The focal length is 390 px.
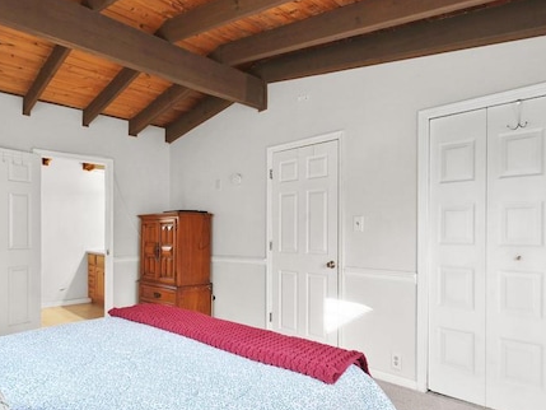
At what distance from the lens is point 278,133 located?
3.98m

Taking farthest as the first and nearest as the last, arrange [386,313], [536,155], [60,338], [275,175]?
[275,175]
[386,313]
[536,155]
[60,338]

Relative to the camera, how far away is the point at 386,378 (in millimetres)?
3071

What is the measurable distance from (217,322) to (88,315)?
12.9ft

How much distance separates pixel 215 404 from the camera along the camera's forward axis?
1184 millimetres

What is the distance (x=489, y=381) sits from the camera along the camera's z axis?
264 cm

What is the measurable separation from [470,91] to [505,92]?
0.75 ft

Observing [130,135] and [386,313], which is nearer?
[386,313]

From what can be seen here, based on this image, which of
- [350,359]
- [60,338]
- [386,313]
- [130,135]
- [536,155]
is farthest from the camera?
[130,135]

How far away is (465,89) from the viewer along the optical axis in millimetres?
2846

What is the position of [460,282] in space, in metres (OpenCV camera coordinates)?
(1.34, 0.56, 2.81)

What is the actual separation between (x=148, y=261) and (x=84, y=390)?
3.42 metres

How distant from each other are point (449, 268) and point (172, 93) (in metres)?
3.14

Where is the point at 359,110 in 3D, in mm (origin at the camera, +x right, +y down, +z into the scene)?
(725, -791, 3374)

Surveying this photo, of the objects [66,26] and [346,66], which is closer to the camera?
[66,26]

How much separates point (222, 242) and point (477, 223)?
2655mm

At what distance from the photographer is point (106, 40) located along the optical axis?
9.28 ft

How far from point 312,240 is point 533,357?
1.85 m

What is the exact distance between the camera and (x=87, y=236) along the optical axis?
245 inches

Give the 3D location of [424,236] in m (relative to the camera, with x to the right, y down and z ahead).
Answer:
(1.13, 0.24, 2.95)

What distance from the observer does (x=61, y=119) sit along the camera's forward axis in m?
4.26

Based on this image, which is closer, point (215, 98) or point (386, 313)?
point (386, 313)

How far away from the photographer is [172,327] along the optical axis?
80.9 inches
